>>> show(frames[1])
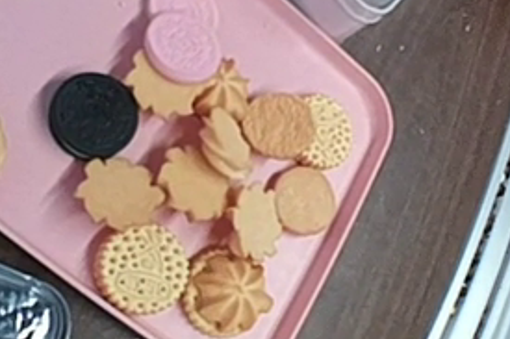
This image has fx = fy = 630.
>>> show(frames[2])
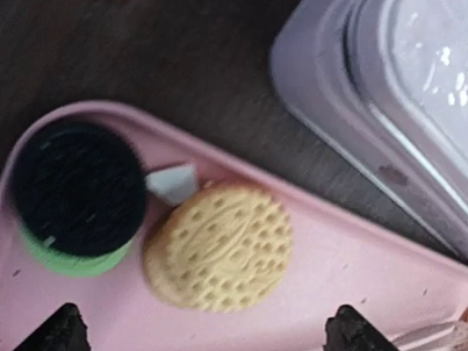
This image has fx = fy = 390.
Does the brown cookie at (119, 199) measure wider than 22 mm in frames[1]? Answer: Yes
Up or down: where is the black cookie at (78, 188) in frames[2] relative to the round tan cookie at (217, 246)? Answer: Up
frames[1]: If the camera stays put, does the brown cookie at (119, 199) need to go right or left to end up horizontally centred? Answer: Right
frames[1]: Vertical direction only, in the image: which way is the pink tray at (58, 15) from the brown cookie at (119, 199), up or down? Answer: Up
